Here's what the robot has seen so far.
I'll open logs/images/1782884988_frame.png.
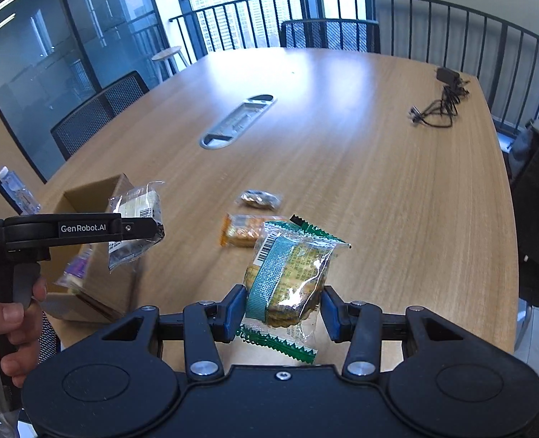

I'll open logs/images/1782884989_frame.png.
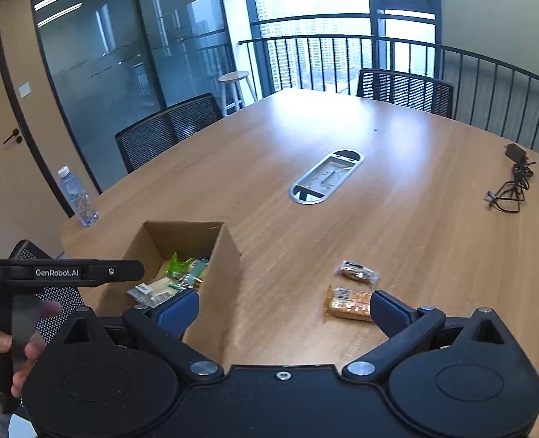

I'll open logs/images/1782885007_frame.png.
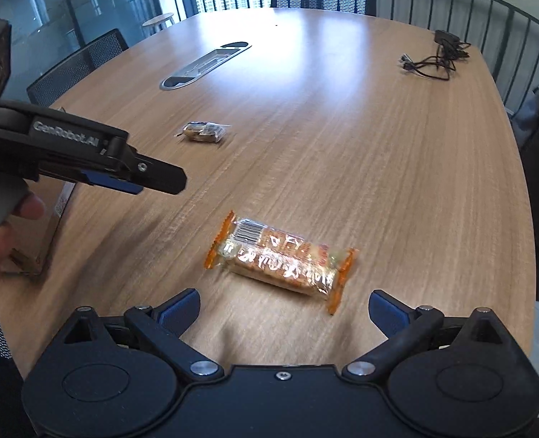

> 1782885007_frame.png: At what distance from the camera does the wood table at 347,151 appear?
0.276 m
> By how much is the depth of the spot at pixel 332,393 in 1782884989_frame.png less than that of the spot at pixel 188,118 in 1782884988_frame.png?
0.622 m
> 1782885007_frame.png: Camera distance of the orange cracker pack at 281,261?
0.189 m
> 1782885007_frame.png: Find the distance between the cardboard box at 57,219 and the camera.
0.265 m
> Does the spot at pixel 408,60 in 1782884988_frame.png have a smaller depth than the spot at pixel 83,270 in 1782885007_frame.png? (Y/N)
N
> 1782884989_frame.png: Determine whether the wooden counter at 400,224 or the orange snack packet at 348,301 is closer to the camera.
the orange snack packet
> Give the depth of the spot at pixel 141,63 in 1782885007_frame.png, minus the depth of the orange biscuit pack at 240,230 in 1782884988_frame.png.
0.246 m
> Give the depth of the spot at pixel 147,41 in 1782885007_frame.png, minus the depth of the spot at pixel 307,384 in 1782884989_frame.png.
0.729 m
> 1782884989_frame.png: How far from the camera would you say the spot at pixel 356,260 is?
0.429 m
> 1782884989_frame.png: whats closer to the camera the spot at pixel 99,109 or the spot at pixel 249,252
the spot at pixel 249,252
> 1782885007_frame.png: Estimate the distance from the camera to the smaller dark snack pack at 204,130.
0.300 m
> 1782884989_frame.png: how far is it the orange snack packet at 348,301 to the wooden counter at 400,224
0.216 m
